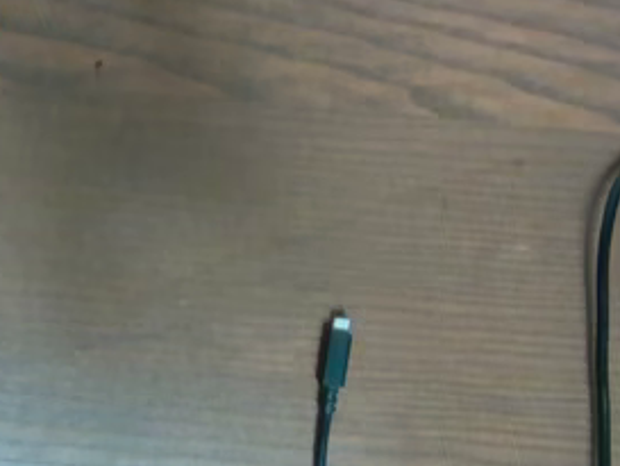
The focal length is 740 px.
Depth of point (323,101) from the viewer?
314 mm.
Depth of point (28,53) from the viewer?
278 mm.
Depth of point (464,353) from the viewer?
316 mm.
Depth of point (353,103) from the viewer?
318 mm.
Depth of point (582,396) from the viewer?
329 mm.
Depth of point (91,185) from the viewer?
278 mm.
